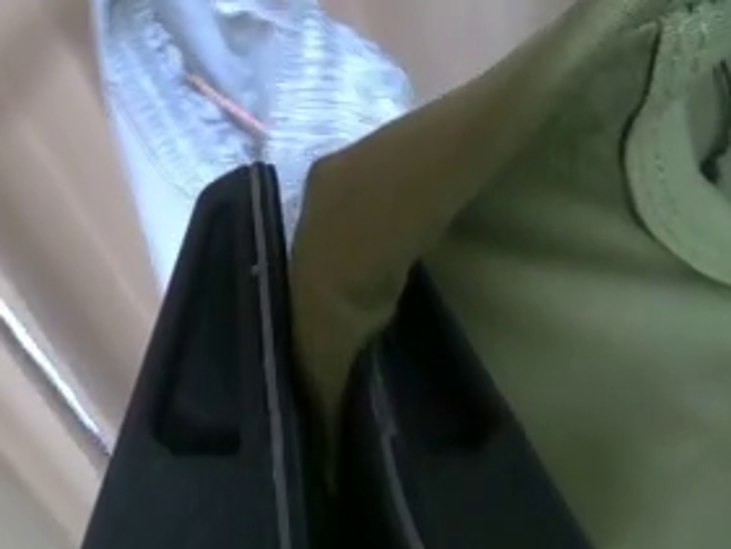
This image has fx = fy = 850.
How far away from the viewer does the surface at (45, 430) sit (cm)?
about 90.3 cm
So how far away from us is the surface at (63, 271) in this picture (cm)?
about 79.6 cm
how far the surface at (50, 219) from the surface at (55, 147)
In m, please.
about 0.079 m
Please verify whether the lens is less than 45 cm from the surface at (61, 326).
no
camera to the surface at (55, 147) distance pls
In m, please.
about 0.707 m
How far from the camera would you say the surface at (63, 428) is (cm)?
about 91.4 cm
